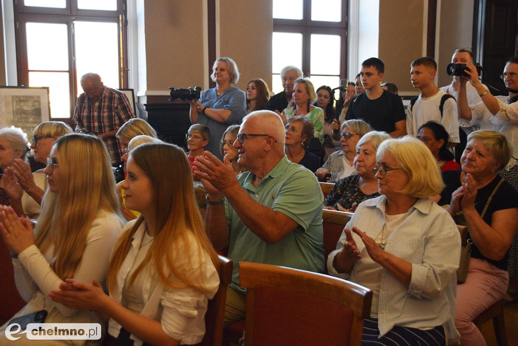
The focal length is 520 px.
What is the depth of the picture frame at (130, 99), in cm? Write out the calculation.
Endpoints: (119, 88), (136, 116)
Actual size: about 37.3 cm
Size in the image = sqrt((136 - 119)^2 + (116 - 88)^2) = 33 px
Distance = focal length * actual size / size in the image = 520 * 37.3 / 33 = 587.8 cm
